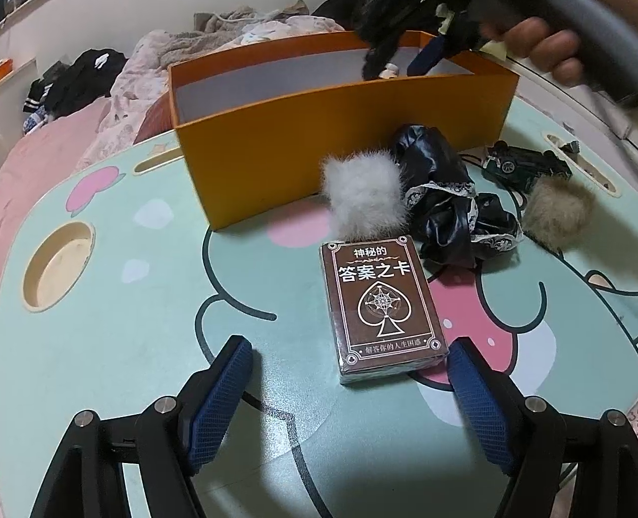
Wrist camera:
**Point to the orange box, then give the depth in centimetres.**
330,134, 16.0 cm

